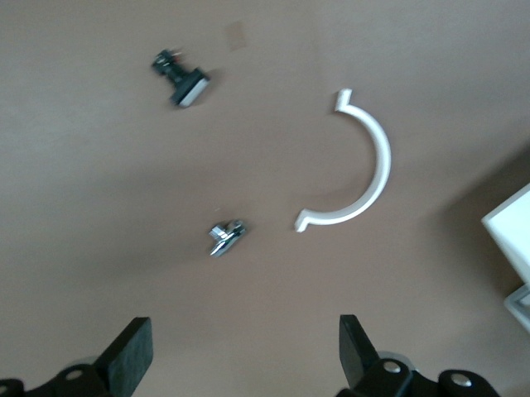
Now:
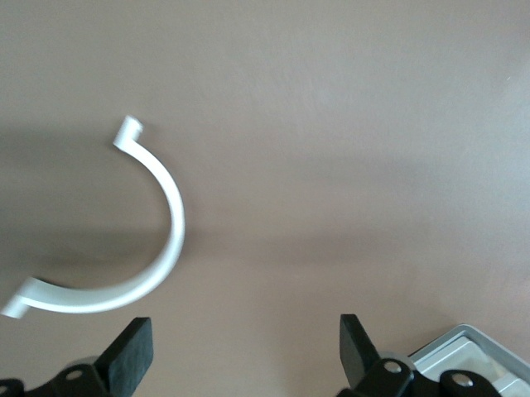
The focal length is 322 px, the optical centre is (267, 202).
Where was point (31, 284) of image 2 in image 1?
[304, 212]
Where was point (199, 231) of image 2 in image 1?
[397, 155]
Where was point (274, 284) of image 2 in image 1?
[459, 183]
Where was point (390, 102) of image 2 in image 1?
out of view
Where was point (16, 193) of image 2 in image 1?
[286, 158]
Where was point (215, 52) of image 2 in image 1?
[384, 26]
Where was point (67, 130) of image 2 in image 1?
[306, 110]
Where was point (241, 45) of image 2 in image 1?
[401, 14]
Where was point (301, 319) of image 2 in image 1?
[487, 208]
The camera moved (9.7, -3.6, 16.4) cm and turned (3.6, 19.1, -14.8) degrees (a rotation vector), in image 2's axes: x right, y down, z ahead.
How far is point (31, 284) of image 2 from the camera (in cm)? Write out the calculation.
Match in image 1: (304, 212)
Lens distortion: small
With the camera's turn undone = (304, 212) rotated by (-3.6, -19.1, 14.8) degrees = (190, 228)
Disparity in x = 190 - 31 = 159 px
Pixels from centre = 190 - 267 = -77 px
Depth = (focal length * move right - pixels from centre * move ahead) / disparity = (322 * 9.7 - (-77) * 16.4) / 159 = (3123.4 - (-1262.8)) / 159 = 4386.2 / 159 = 27.6 cm
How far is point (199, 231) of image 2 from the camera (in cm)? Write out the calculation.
Match in image 1: (397, 155)
Lens distortion: small
With the camera's turn undone = (397, 155) rotated by (-3.6, -19.1, 14.8) degrees = (288, 197)
Disparity in x = 288 - 199 = 89 px
Pixels from centre = 288 - 267 = 21 px
Depth = (focal length * move right - pixels from centre * move ahead) / disparity = (322 * 9.7 - 21 * 16.4) / 89 = (3123.4 - 344.4) / 89 = 2779 / 89 = 31.2 cm
